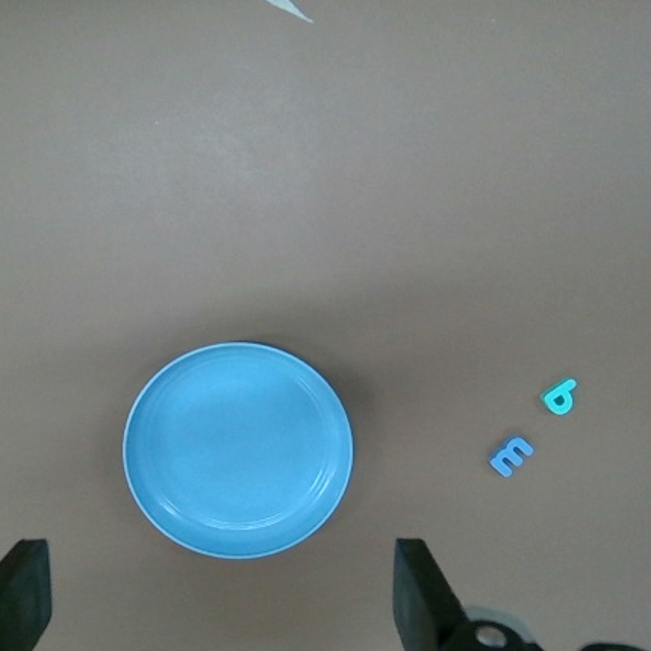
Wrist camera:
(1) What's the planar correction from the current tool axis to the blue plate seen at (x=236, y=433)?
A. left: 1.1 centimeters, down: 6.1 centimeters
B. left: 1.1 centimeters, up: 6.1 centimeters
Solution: A.
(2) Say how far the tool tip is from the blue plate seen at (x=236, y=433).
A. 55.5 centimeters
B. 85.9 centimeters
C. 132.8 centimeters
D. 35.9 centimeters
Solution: D.
